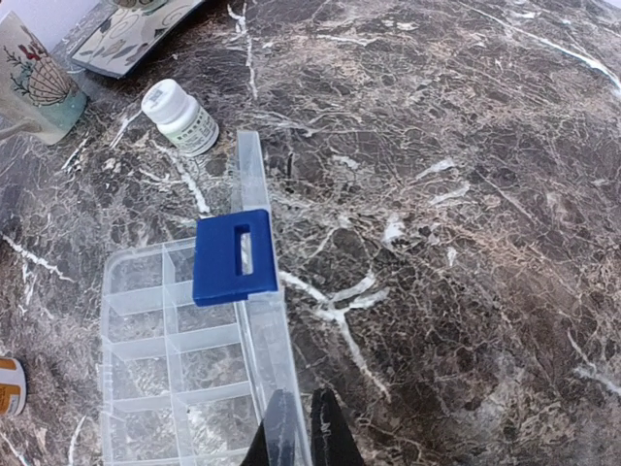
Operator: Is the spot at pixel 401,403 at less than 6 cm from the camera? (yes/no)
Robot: No
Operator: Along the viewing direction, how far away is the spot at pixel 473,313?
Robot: 13.1 cm
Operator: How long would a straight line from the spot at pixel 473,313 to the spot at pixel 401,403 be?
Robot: 5.0 cm
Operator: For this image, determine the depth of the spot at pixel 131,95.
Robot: 26.8 cm
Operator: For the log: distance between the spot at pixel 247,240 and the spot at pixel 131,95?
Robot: 26.9 cm
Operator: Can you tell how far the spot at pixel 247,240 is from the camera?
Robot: 8.5 cm
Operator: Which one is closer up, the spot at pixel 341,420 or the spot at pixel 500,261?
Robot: The spot at pixel 341,420
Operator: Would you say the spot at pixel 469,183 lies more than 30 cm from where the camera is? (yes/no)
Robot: No
